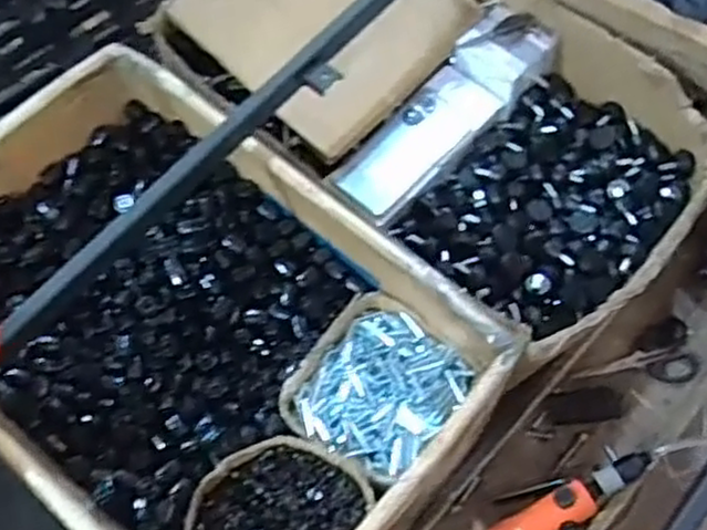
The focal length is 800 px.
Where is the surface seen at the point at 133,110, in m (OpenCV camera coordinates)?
(-0.244, -0.172, 0.885)

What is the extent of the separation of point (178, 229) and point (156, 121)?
143 mm

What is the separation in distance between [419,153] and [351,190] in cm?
10.1

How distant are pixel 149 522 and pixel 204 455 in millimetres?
75

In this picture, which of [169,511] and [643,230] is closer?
[169,511]

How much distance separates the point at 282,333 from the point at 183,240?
142 millimetres

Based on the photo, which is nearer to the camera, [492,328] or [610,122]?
[492,328]

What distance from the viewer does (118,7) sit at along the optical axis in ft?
5.879

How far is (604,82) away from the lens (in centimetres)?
90.1

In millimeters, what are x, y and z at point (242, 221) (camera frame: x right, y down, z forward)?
(-115, -45, 831)

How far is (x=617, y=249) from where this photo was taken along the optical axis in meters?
0.839

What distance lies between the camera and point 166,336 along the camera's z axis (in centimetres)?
79.4

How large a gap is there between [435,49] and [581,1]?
0.163 metres

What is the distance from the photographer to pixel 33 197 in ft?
2.705

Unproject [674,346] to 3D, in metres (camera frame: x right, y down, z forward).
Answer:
(0.356, 0.091, 0.893)

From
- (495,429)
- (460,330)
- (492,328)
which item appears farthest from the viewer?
(495,429)

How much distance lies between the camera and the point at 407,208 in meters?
0.862

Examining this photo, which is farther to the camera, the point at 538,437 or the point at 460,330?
the point at 538,437

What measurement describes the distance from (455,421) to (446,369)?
111 mm

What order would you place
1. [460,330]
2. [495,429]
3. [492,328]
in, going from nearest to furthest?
[492,328], [460,330], [495,429]

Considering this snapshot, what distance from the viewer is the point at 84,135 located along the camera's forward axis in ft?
2.848

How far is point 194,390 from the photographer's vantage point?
2.541ft

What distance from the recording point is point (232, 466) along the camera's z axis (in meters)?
0.733
